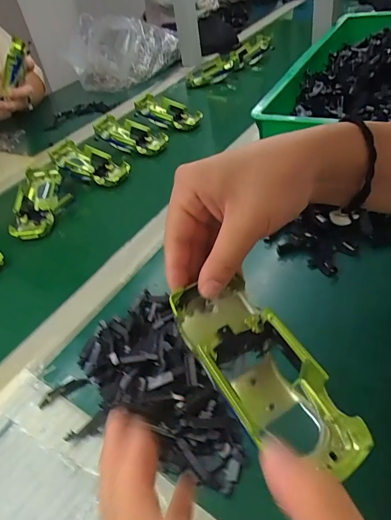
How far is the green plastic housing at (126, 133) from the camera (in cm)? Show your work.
Edges: (94, 123), (164, 149)
Physical span ~ 13.5 cm
Apparent span = sqrt((164 - 94)**2 + (149 - 123)**2) = 75 px
Focal length ~ 370 px
Distance = focal length * physical span / apparent span = 370 * 13.5 / 75 = 66.6 cm
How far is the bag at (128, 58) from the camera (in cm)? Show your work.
Edges: (64, 53), (180, 58)
Physical span ~ 29.6 cm
Apparent span = sqrt((180 - 64)**2 + (58 - 53)**2) = 116 px
Distance = focal length * physical span / apparent span = 370 * 29.6 / 116 = 94.4 cm
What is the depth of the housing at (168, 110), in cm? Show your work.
Edges: (136, 101), (196, 126)
Physical span ~ 12.9 cm
Apparent span = sqrt((196 - 136)**2 + (126 - 101)**2) = 65 px
Distance = focal length * physical span / apparent span = 370 * 12.9 / 65 = 73.4 cm
